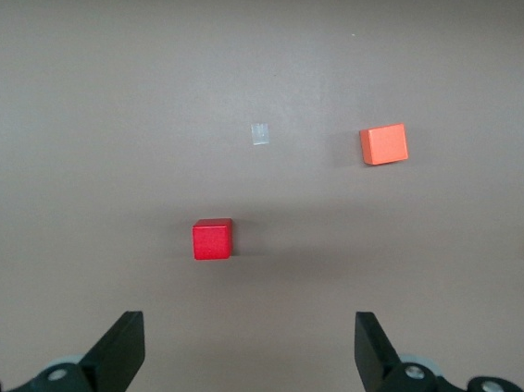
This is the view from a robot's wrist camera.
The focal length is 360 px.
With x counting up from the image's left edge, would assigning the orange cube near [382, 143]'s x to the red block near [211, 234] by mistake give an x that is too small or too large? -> Too large
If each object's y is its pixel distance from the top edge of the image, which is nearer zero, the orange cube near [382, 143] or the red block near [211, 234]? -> The orange cube
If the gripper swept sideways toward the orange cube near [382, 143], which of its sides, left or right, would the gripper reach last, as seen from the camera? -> Right
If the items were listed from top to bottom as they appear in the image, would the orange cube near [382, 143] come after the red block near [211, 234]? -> No
